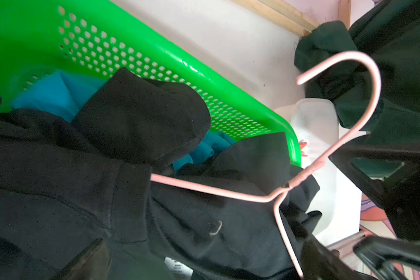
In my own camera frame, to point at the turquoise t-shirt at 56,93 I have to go up.
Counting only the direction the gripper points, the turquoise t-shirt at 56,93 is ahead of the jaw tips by eighty-five millimetres.
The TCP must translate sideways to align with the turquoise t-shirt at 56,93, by one hundred ten millimetres to the left.
